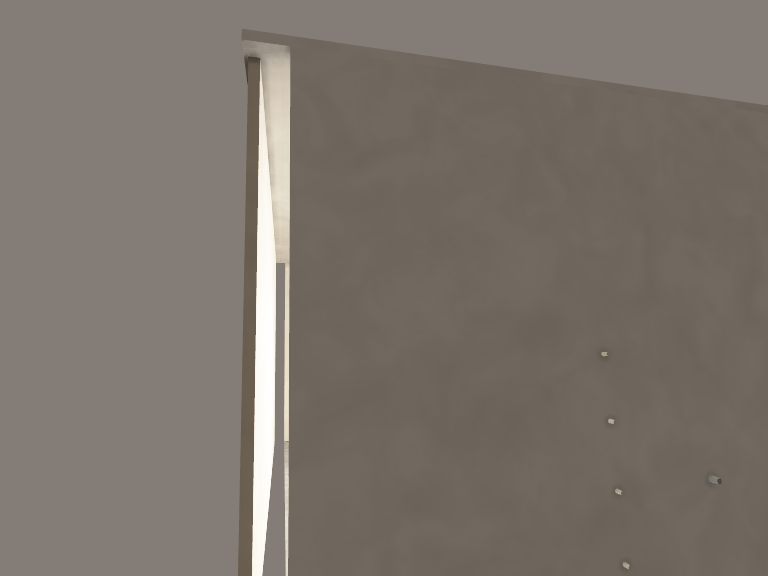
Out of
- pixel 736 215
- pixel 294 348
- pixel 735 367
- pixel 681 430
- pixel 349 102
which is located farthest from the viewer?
pixel 736 215

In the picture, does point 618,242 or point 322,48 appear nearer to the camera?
point 322,48

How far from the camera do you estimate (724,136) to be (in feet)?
7.583

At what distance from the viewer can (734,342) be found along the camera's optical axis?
2116mm

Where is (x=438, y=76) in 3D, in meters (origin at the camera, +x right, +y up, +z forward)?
(0.254, 0.986, 1.932)

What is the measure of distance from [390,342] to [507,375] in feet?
1.775

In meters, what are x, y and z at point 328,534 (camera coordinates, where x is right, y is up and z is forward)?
(-0.205, -0.913, 1.535)

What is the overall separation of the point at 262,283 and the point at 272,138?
97.4 centimetres

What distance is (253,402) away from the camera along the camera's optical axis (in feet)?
5.358

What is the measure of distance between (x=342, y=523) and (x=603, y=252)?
167.3 centimetres

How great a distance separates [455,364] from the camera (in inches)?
68.78

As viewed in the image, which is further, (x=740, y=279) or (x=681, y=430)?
(x=740, y=279)

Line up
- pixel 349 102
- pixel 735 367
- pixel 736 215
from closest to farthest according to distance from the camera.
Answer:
pixel 349 102, pixel 735 367, pixel 736 215

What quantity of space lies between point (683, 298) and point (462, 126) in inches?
55.17

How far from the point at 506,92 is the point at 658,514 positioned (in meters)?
2.076

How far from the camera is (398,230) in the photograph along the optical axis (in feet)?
5.821

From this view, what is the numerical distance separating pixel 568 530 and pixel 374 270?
4.509 ft

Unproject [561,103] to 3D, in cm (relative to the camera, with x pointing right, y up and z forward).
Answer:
(89.0, 92.5, 207.8)

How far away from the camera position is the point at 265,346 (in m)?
2.594

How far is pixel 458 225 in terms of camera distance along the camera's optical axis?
6.052 feet

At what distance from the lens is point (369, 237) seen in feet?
5.706

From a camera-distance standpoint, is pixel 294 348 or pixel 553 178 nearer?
pixel 294 348

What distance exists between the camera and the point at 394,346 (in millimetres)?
1697
